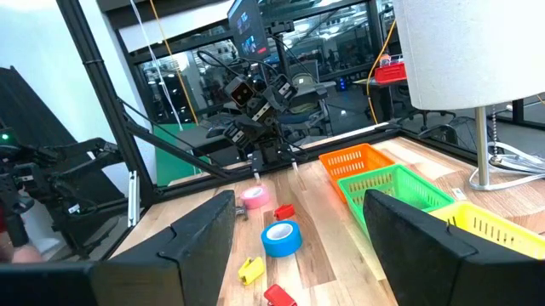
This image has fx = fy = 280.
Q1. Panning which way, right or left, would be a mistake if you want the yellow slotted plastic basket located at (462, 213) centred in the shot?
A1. Left.

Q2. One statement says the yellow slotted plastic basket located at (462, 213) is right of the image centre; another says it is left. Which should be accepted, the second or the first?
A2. The first.

